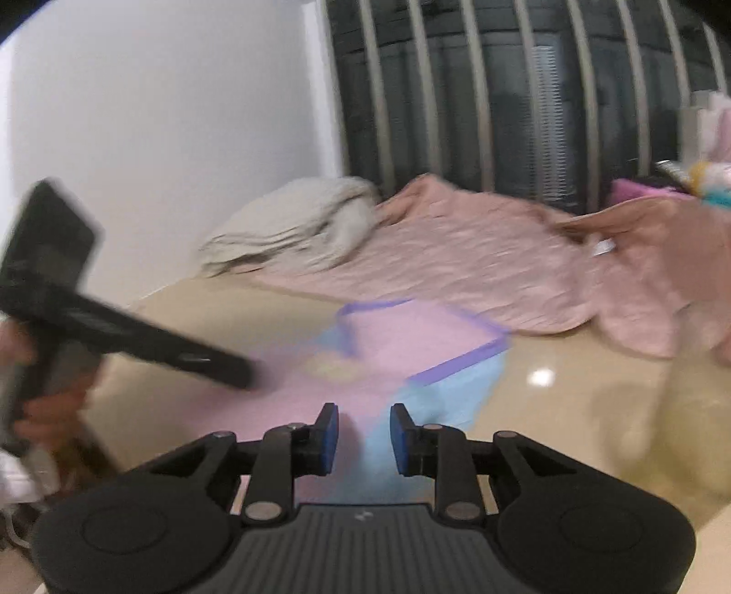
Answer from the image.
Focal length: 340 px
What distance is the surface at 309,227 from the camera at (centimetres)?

It's 53.3 centimetres away.

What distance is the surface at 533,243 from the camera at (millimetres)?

Somewhere near 538 millimetres.

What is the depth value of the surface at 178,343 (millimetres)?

The depth is 167 millimetres.

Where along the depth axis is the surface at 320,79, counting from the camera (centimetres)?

Roughly 85.7 centimetres from the viewpoint.

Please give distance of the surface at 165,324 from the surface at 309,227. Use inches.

Around 10.8 inches.

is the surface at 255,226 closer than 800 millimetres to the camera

Yes

